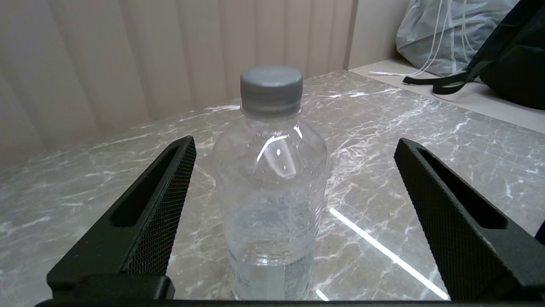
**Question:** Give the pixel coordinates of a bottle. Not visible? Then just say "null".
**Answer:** (272,191)

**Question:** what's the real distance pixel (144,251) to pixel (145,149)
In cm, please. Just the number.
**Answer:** 36.2

